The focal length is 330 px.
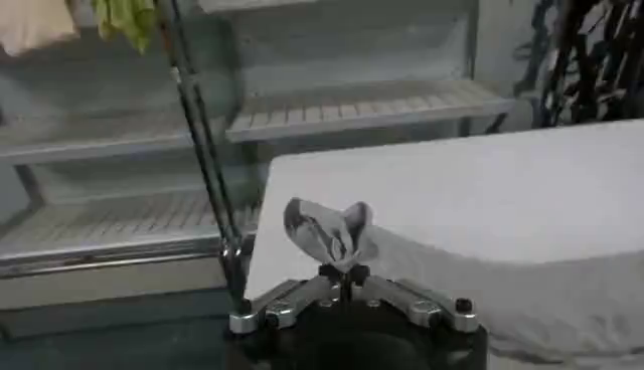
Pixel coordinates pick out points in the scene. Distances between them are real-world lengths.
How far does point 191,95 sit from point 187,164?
0.605m

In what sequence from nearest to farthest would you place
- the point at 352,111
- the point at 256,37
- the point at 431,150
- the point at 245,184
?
the point at 431,150 < the point at 352,111 < the point at 256,37 < the point at 245,184

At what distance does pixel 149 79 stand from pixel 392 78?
95.9 centimetres

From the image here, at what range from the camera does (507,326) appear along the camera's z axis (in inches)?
11.81

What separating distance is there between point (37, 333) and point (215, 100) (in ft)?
3.600

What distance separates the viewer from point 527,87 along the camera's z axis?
1324 mm

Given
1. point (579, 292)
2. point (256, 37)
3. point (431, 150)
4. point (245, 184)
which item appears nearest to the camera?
point (579, 292)

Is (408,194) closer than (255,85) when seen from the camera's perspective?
Yes

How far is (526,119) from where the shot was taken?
4.560ft

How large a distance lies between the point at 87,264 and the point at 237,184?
607 millimetres

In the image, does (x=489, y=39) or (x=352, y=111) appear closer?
(x=352, y=111)

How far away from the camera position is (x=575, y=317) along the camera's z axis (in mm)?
301

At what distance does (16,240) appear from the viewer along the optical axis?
1269mm

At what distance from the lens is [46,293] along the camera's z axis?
1212 mm

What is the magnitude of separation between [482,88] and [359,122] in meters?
0.500

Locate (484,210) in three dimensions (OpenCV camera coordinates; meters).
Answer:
(0.225, 0.030, 0.462)

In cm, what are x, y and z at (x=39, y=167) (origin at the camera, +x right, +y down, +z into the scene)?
(-121.0, -9.3, 140.6)

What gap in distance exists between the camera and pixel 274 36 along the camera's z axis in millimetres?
1243

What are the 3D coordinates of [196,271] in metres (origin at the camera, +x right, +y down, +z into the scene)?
(-0.459, 0.301, 1.204)

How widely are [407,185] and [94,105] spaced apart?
135.8cm

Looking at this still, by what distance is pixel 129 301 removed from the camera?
1.230 m

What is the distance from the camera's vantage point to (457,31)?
1.264m

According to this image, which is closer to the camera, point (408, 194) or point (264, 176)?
point (408, 194)
